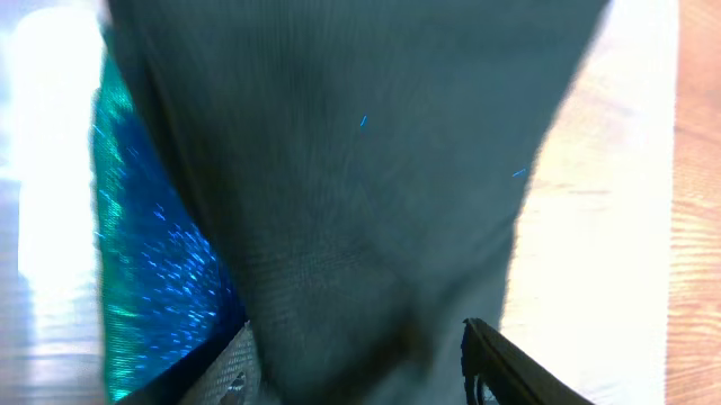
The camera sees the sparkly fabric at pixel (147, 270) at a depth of 6.8 inches.
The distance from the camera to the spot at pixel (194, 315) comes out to 7.1 inches.
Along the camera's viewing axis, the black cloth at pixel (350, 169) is 8.9 inches out.
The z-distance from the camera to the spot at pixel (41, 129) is 6.8 inches.
